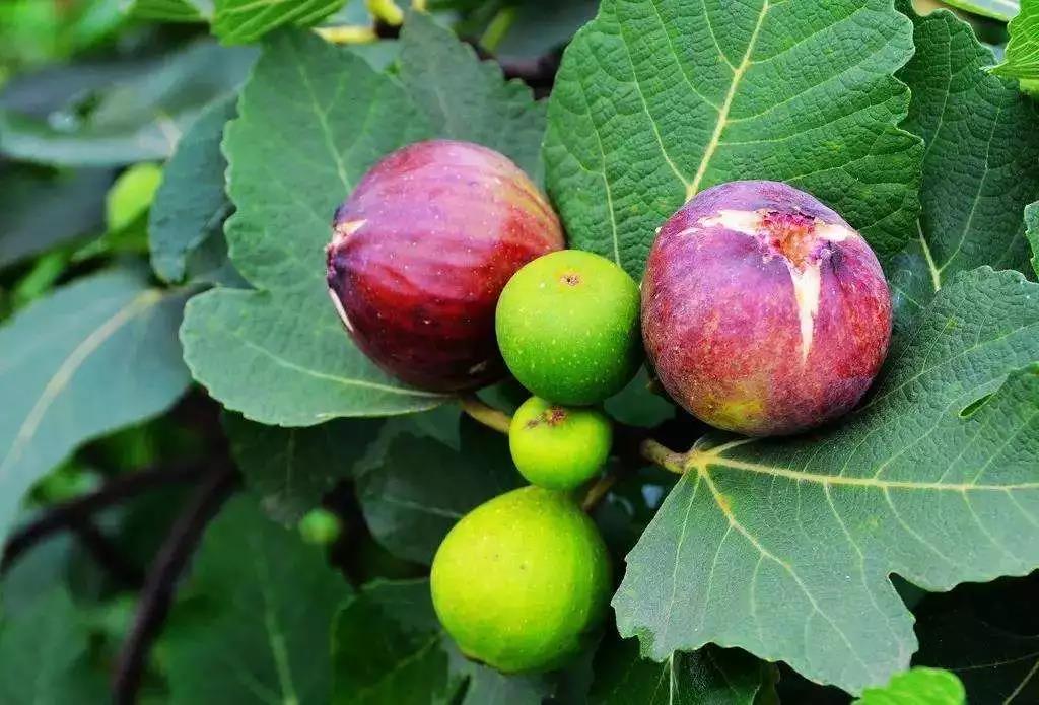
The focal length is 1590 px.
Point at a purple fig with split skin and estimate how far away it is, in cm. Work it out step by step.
Location: (765, 309)
Endpoints: (686, 204), (839, 415)
Size in the image = sqrt((839 - 686)^2 + (415 - 204)^2) = 261 px
Real size ≈ 4.8 cm
Depth = focal length * real size / size in the image = 1590 * 4.8 / 261 = 29.2 cm
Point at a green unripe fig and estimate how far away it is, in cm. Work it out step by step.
Location: (522, 581)
Endpoints: (478, 660), (569, 498)
Size in the image = sqrt((569 - 478)^2 + (660 - 498)^2) = 186 px
Real size ≈ 3.6 cm
Depth = focal length * real size / size in the image = 1590 * 3.6 / 186 = 30.8 cm
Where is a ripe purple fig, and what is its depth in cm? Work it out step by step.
Location: (435, 259)
Endpoints: (396, 375), (475, 144)
Size in the image = sqrt((475 - 396)^2 + (375 - 144)^2) = 244 px
Real size ≈ 5.0 cm
Depth = focal length * real size / size in the image = 1590 * 5.0 / 244 = 32.6 cm
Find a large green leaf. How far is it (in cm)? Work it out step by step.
Location: (290, 236)
Endpoints: (277, 424), (318, 41)
Size in the image = sqrt((318 - 277)^2 + (424 - 41)^2) = 385 px
Real size ≈ 9.1 cm
Depth = focal length * real size / size in the image = 1590 * 9.1 / 385 = 37.6 cm
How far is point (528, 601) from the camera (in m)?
0.304
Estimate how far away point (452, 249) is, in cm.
31.7
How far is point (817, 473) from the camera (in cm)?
29.9
